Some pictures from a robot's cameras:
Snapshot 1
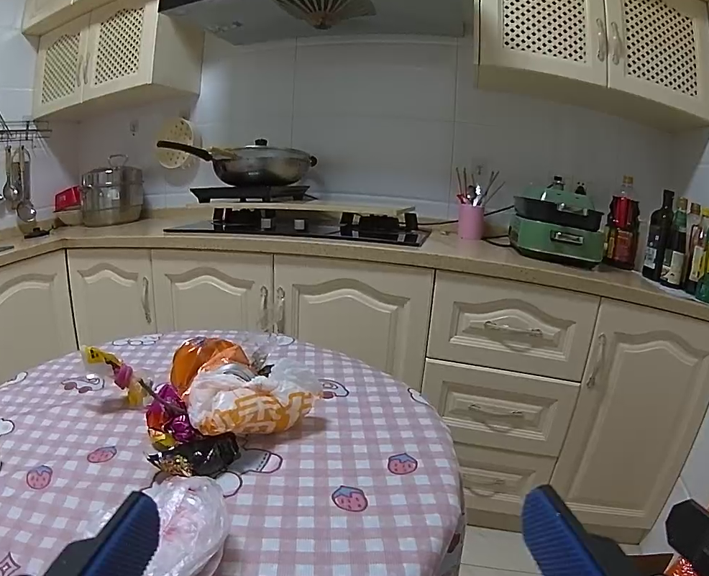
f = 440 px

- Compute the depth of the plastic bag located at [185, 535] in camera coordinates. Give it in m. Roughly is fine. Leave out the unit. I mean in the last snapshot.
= 0.22
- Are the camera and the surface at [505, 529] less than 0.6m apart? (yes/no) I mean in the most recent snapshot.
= No
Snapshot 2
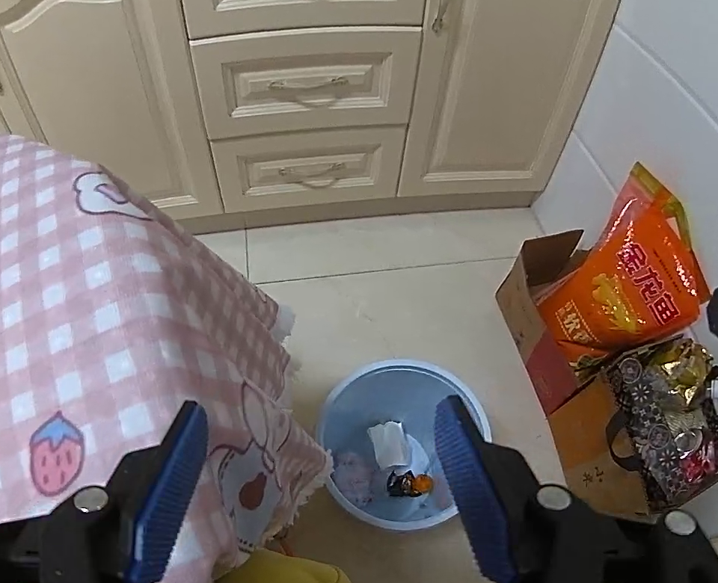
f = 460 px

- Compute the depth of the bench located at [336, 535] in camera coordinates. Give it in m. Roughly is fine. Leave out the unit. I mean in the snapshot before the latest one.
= 0.27
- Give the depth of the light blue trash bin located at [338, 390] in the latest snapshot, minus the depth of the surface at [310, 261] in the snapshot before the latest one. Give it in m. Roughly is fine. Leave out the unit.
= -0.46
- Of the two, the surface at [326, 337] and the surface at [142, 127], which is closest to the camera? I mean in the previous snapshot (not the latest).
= surface at [326, 337]
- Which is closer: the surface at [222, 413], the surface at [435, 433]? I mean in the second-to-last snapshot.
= surface at [222, 413]
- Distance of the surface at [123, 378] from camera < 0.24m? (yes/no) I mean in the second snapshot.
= Yes
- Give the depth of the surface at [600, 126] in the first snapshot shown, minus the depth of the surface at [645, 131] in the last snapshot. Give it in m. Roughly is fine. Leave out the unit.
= 0.59
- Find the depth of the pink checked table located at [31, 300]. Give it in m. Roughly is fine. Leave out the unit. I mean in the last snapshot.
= 0.17
